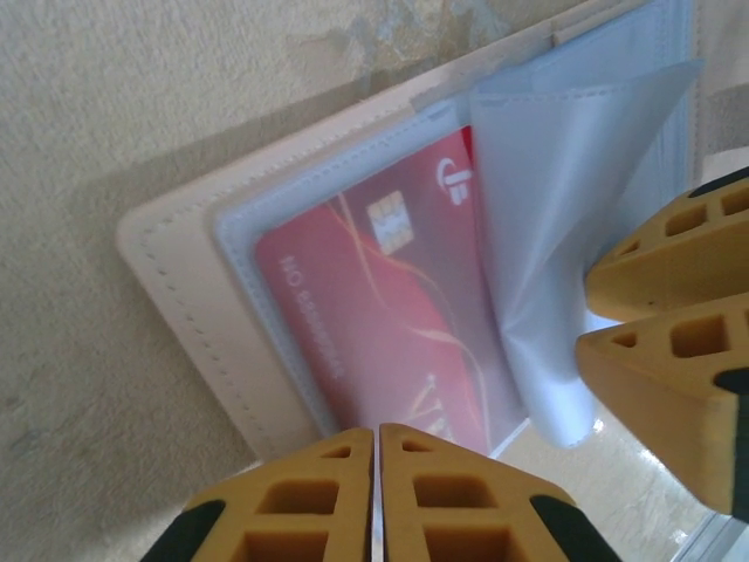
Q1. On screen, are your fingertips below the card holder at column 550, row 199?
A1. Yes.

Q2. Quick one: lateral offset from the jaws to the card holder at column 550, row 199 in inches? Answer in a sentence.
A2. To line the gripper up with the card holder at column 550, row 199, it needs to move 1.5 inches to the right.

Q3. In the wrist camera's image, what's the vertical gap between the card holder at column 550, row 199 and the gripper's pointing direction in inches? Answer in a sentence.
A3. In the gripper frame, the card holder at column 550, row 199's up/down displacement from the approach line is 1.8 inches up.

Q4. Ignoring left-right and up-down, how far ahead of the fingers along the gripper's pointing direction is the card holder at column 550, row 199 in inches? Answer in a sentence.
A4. Measured along the approach axis, the fingertips are short of the card holder at column 550, row 199 by 1.0 inches.

